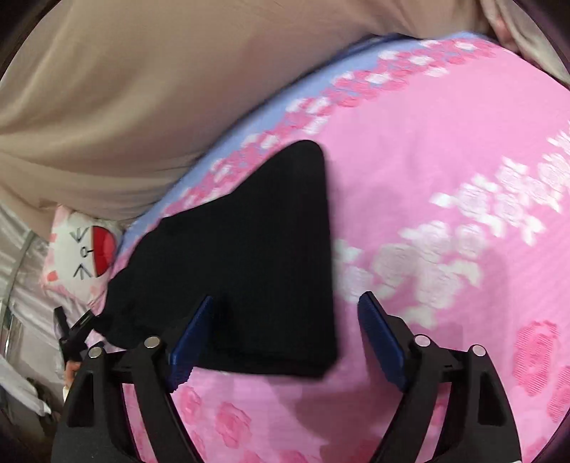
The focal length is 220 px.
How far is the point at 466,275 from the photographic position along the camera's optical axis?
7.2cm

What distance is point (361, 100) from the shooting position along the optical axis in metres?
0.207

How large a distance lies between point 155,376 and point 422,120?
0.733 feet

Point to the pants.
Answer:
[249, 256]

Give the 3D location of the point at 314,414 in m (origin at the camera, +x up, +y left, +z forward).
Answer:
(-0.086, -0.014, 0.082)

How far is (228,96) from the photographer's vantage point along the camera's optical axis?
14.51 inches

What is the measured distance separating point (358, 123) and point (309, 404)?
225 millimetres

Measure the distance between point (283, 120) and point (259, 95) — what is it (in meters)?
0.157

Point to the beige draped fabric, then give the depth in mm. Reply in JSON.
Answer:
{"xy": [125, 89], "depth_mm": 251}

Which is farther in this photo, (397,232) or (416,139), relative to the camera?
(416,139)

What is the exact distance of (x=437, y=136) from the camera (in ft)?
0.394

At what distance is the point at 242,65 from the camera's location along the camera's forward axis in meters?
0.309

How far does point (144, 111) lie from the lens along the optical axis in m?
0.314

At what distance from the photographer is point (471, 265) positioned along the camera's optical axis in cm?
7.2

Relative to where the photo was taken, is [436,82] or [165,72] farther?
[165,72]

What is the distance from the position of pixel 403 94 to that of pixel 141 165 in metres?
0.564

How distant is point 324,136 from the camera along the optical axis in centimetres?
20.4

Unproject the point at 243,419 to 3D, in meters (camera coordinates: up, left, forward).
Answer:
(-0.109, 0.025, 0.097)

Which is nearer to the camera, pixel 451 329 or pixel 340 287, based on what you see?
pixel 451 329
